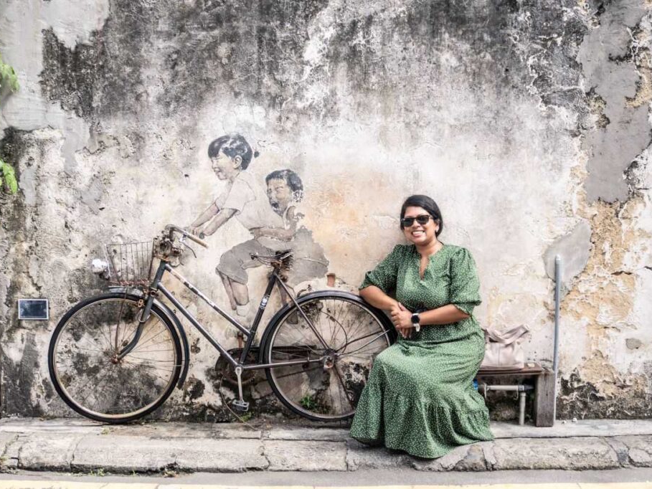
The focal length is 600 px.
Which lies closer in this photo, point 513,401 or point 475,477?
point 475,477

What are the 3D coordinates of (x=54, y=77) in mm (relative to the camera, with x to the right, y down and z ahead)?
(-1947, -1200, 4358)

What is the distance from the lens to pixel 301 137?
14.2 ft

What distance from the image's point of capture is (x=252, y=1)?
4.28m

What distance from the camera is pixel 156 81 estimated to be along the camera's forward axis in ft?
14.2

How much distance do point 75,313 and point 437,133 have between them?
2.87 meters

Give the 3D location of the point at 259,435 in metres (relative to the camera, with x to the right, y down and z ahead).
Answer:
(-0.47, 1.35, 4.27)

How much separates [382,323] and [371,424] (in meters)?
0.76

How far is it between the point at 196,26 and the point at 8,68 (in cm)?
133

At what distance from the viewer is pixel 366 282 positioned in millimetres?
4313

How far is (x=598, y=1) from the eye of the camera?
4.25 metres

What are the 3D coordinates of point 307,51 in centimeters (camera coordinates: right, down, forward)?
(-13, -137, 430)

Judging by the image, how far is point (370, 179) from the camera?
437 cm

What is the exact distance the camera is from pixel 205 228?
14.5ft

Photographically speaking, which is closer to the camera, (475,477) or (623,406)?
(475,477)

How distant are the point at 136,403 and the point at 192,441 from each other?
0.65 meters

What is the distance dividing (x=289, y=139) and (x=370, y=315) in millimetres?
1415

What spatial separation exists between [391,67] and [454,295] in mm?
1670

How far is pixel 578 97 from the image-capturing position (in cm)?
429

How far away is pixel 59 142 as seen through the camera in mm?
4392
